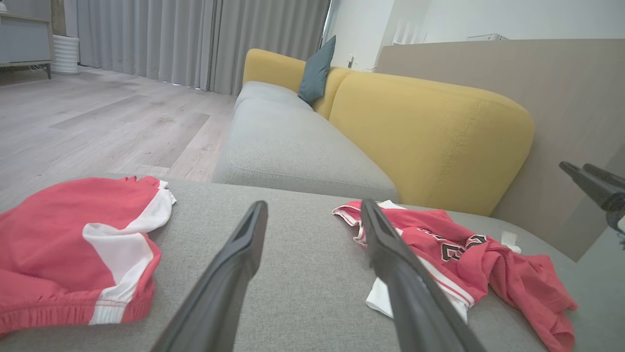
Between pixel (343, 55) and pixel (110, 128), which is further from where the shot was taken?
Answer: Pixel (343, 55)
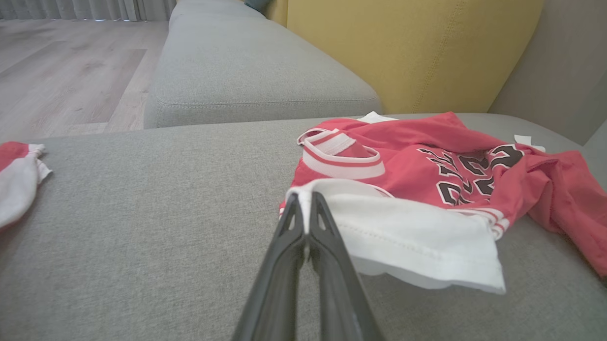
Between pixel (398, 14) and pixel (146, 298), which is further from where the shot was taken?
Answer: Pixel (398, 14)
